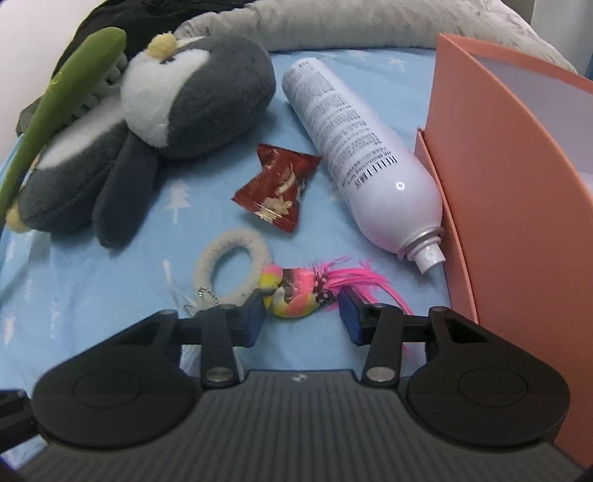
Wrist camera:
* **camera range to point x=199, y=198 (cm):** 22.1
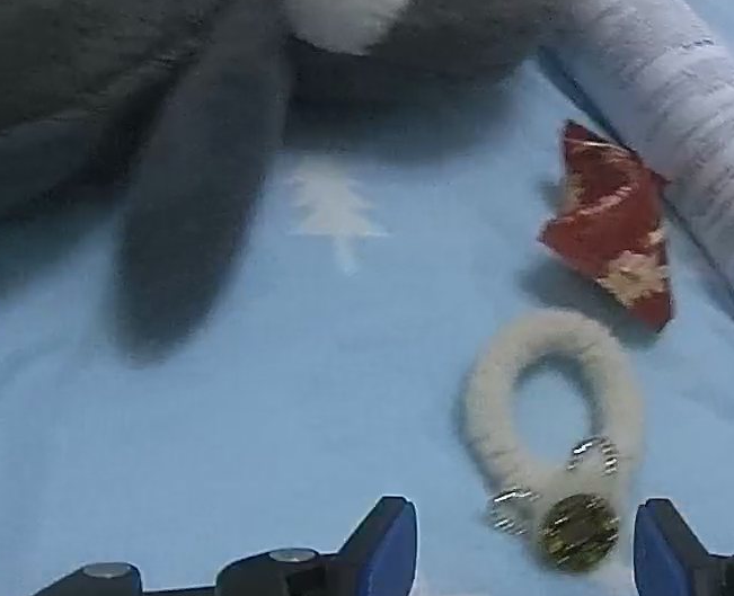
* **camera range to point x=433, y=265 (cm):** 25.5
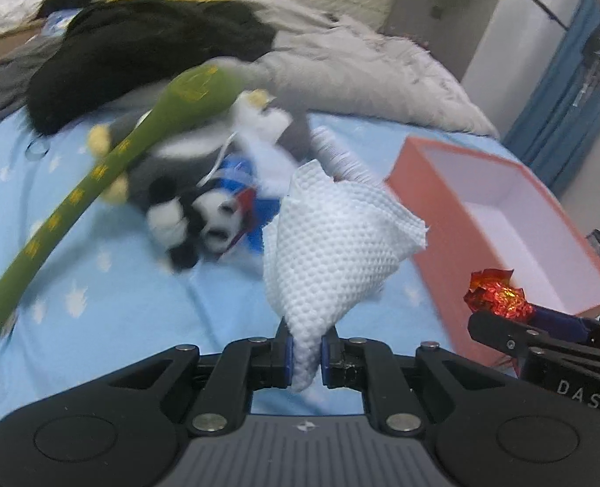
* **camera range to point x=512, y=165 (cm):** 54.6
